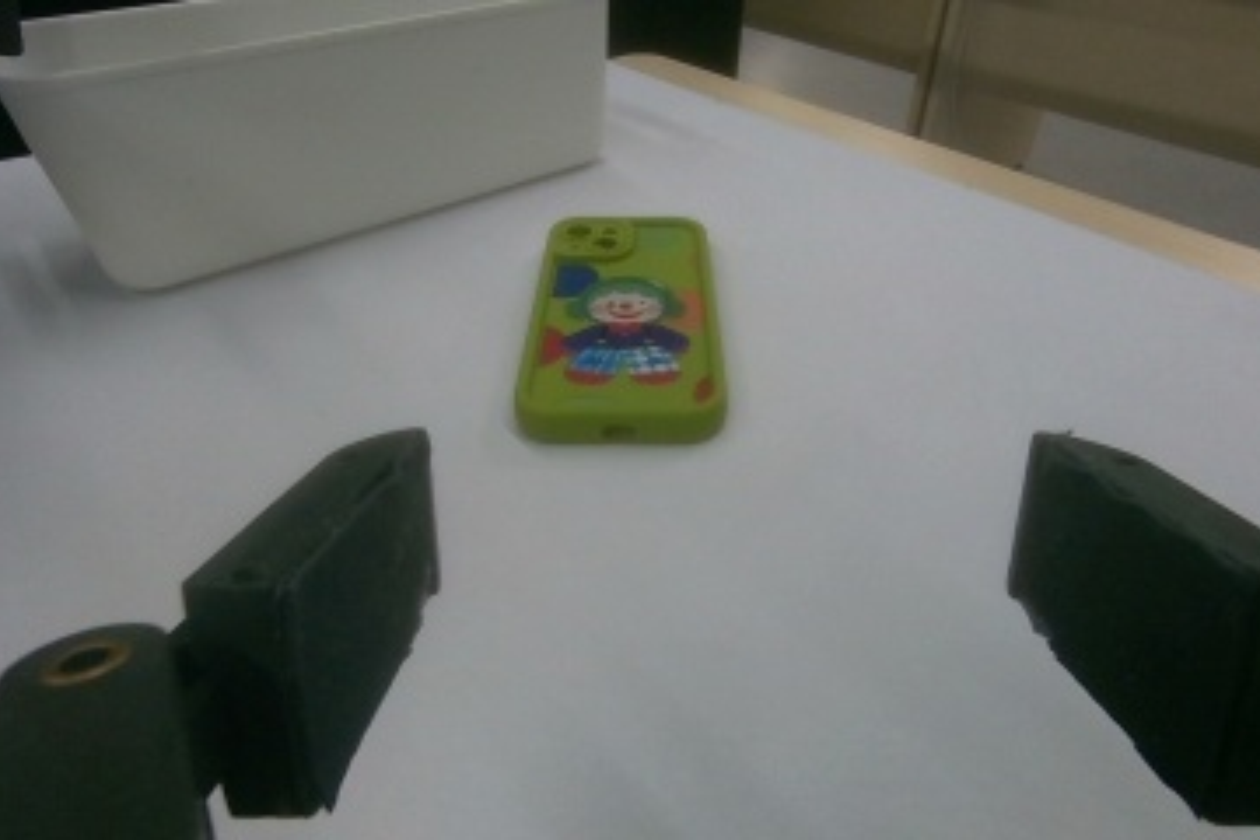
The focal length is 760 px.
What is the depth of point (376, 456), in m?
0.087
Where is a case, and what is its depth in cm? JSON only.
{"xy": [624, 330], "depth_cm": 30.1}
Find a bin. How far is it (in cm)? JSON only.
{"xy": [316, 124], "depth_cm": 34.1}
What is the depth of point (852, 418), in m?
0.280
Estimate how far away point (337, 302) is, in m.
0.338
